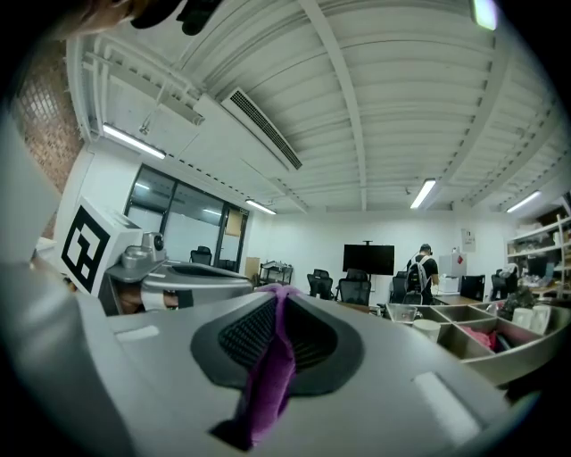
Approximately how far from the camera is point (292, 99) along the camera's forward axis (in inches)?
59.53

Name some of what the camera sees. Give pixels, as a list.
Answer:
- cloth (267, 383)

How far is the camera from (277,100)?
1.558m

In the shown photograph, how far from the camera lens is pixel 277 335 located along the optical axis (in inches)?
3.63

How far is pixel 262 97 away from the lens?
1542 mm

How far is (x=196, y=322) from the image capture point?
0.052 metres

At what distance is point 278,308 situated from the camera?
96 mm

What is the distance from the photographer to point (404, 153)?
1.756 meters
